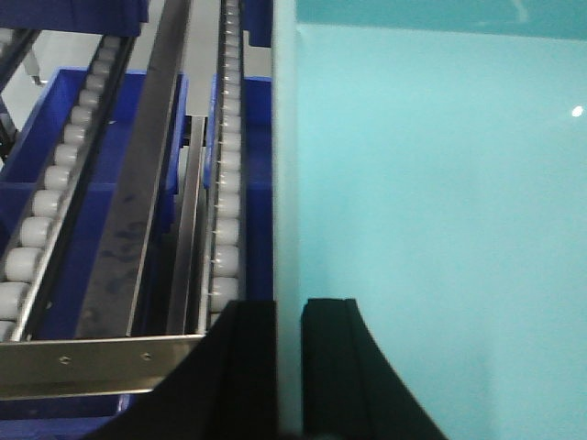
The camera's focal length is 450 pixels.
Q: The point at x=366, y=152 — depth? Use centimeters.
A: 21.2
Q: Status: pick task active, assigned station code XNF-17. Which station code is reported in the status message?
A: The reported station code is XNF-17.
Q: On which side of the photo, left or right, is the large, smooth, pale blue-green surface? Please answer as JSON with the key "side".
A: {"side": "right"}
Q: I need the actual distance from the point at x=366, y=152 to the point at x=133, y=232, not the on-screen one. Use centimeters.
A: 26.1
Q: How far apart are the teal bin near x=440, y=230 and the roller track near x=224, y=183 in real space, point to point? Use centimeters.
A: 31.1
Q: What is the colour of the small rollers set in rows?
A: White or off-white
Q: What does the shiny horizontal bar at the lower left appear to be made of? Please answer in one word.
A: Metal
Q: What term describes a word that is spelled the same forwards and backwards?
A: A palindrome
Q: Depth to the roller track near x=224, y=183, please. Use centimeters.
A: 48.0
